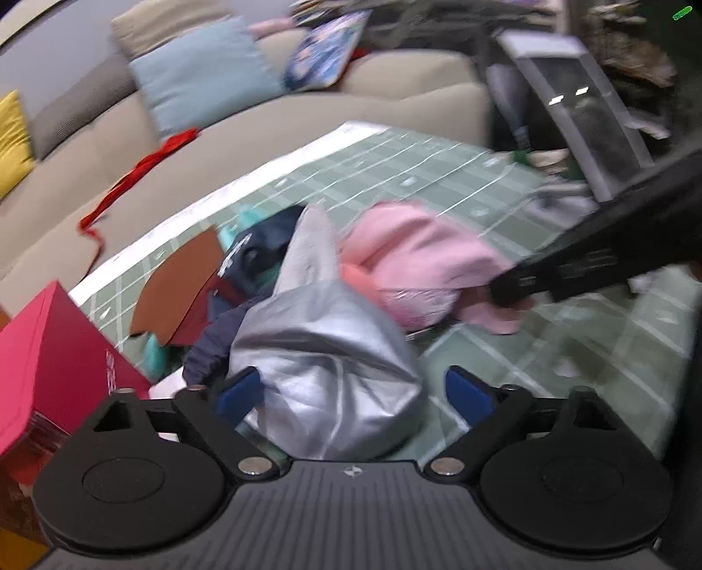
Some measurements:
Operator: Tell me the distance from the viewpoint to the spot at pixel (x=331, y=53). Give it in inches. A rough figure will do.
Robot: About 31 in
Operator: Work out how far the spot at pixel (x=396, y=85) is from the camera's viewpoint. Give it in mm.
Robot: About 705 mm
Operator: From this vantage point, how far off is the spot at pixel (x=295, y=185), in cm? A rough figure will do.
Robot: About 39 cm
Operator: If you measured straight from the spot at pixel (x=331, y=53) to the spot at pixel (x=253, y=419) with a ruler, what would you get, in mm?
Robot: About 1010 mm
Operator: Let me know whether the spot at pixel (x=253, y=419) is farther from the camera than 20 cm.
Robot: No
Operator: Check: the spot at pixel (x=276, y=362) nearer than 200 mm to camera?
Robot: Yes
